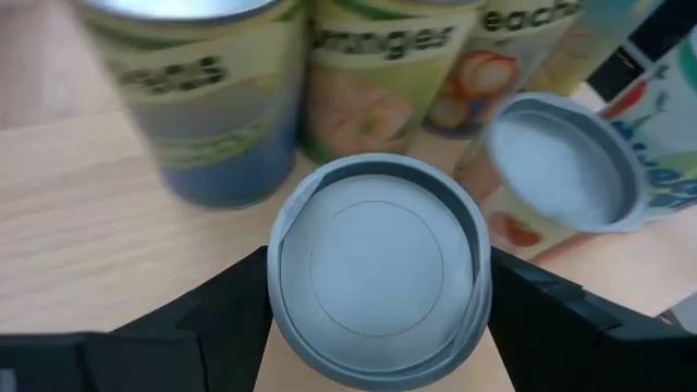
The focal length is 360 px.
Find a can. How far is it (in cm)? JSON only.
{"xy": [381, 248], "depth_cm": 10.4}
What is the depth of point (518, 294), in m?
0.082
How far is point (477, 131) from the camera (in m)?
0.205
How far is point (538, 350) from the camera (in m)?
0.076
